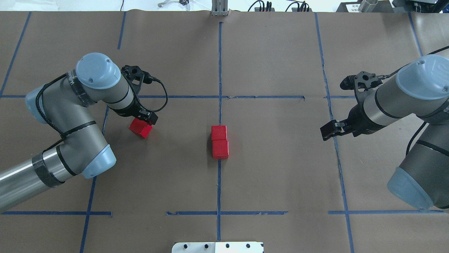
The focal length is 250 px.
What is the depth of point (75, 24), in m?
1.01
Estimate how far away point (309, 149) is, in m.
0.83
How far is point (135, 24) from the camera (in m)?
1.00
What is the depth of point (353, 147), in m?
0.83
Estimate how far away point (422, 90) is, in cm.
39.5
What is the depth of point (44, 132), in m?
0.85
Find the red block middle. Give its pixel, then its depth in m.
(218, 132), 0.794 m
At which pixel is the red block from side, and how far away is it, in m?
(220, 148), 0.779 m
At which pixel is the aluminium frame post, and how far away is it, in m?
(219, 7), 0.992 m
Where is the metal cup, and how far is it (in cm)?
(366, 6), 107.8 cm
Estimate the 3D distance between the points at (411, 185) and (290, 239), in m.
0.40
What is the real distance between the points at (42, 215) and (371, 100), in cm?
94.7
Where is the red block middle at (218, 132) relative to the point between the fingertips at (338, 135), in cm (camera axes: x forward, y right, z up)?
10.3, -34.0, 0.6
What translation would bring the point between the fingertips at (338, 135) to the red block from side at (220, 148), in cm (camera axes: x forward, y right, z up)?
8.8, -33.4, -4.3
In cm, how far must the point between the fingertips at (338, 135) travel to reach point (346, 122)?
11.2
